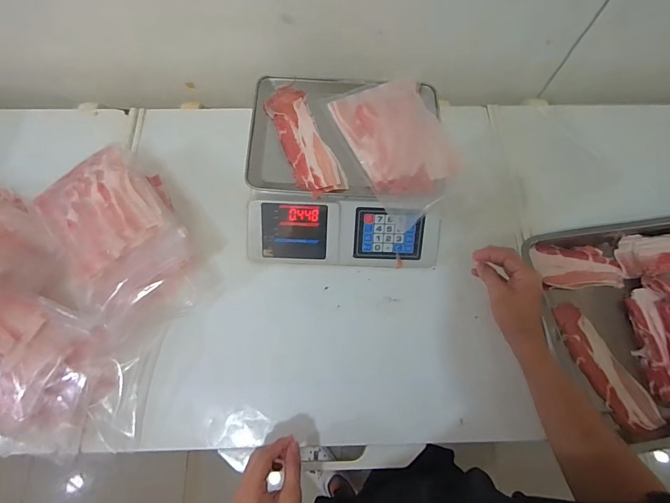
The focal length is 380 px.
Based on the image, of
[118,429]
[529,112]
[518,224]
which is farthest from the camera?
[529,112]

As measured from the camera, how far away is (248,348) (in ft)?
2.050

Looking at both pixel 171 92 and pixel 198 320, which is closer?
pixel 198 320

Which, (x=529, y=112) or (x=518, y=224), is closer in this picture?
(x=518, y=224)

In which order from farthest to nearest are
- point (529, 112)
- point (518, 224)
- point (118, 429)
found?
point (529, 112)
point (518, 224)
point (118, 429)

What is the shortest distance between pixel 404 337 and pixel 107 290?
18.58 inches

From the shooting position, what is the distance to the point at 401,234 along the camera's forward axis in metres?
0.651

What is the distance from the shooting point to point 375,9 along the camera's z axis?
28.00 inches

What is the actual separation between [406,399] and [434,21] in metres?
0.699

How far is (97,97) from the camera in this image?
826mm

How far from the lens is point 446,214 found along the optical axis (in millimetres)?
705

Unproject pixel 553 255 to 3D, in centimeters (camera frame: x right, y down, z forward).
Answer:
(37.2, 0.7, 64.7)

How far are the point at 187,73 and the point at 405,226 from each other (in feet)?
1.874

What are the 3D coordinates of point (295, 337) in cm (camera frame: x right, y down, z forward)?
(-6.6, 14.4, 63.0)

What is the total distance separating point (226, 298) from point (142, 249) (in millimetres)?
153

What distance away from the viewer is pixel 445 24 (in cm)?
73.1

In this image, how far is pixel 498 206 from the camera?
720mm

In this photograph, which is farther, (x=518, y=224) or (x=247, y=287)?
(x=518, y=224)

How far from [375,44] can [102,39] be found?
541 millimetres

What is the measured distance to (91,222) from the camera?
0.569 metres

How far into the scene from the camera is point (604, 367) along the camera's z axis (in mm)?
613

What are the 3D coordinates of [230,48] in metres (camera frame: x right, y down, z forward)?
(-0.213, -0.413, 0.753)

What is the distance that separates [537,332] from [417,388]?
21.0cm
